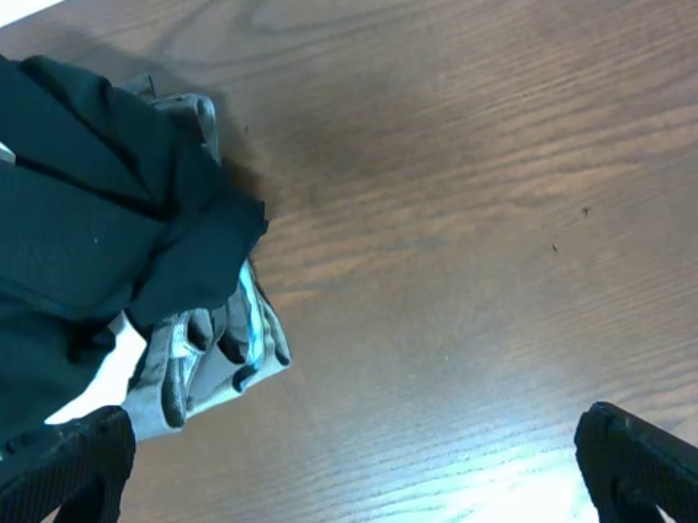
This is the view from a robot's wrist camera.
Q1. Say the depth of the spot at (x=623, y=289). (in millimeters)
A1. 344 millimeters.

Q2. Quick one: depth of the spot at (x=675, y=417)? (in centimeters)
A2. 32.7 centimeters.

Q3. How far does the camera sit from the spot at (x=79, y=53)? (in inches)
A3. 17.2 inches.

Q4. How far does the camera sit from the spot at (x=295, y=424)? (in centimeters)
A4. 36.0 centimeters.

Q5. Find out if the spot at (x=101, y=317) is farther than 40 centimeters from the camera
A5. No.

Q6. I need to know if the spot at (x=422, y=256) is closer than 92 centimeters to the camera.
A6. Yes.

